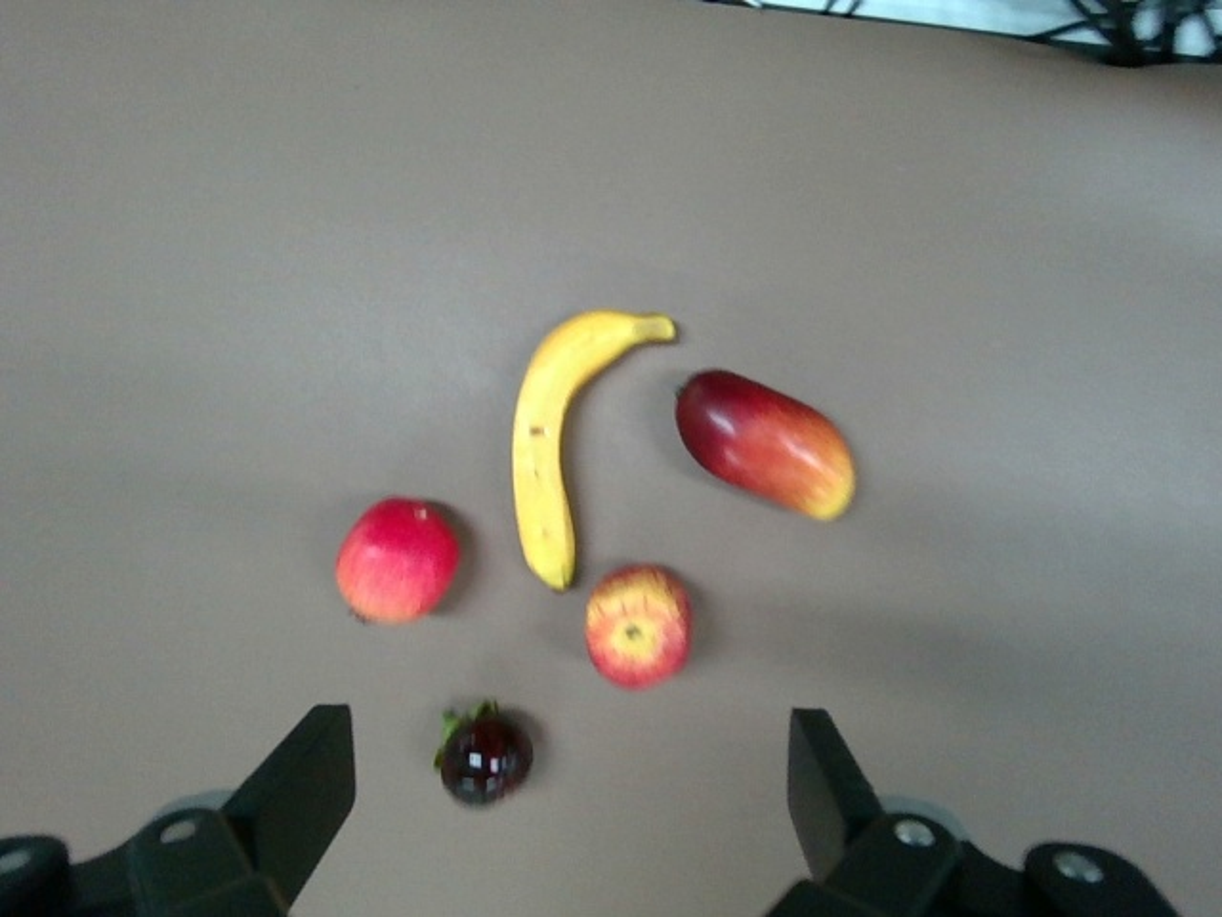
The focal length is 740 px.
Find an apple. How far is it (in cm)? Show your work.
Location: (638, 627)
Edges: (638, 566), (638, 688)
Size in the image = 688 − 566 = 122 px
Physical size ≈ 7.4 cm
Distance from the camera = focal length × physical size ÷ size in the image = 740 × 7.4 ÷ 122 = 44.9 cm
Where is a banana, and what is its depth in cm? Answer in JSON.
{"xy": [543, 449], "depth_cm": 47.3}
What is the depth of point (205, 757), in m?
0.549
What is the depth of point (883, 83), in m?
0.471
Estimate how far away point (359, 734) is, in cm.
53.4
